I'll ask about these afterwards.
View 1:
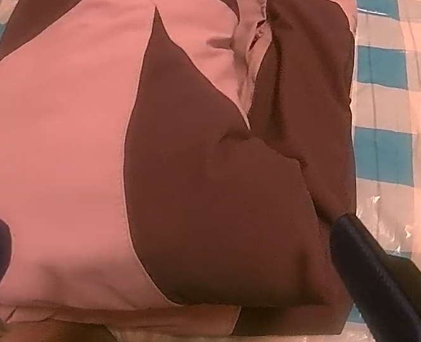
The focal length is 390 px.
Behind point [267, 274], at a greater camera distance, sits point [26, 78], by 7.6 centimetres.
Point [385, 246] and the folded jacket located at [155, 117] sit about 20.5 centimetres from each other.
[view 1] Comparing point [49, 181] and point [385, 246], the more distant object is point [385, 246].
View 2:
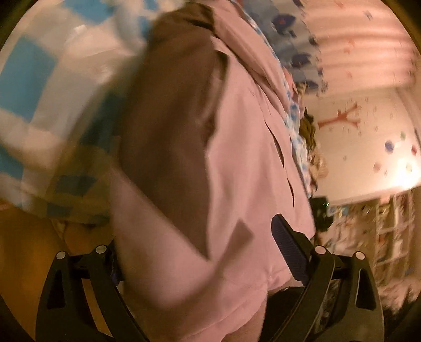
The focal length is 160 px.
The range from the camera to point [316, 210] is 47.5 centimetres.
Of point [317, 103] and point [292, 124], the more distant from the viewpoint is point [317, 103].
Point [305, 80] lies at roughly 132.7 centimetres from the camera.
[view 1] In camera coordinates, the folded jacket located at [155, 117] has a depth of 19.3 centimetres.
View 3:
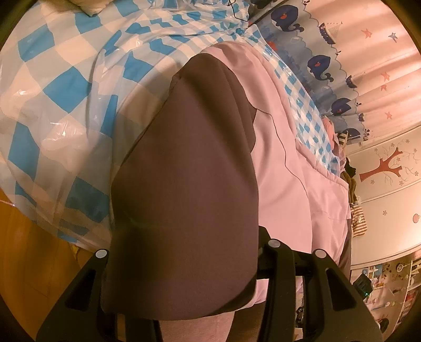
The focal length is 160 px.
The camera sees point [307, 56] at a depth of 76.3 centimetres.
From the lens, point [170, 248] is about 5.4 centimetres away.
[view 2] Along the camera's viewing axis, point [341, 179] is 133.6 centimetres out.
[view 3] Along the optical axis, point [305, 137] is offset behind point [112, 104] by 58.4 centimetres.
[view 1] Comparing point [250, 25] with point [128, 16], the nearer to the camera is point [128, 16].
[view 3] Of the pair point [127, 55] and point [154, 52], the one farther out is point [154, 52].
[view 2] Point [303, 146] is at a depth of 123.6 centimetres.
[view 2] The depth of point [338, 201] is 131.5 centimetres.
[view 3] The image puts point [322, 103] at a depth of 100.4 centimetres.
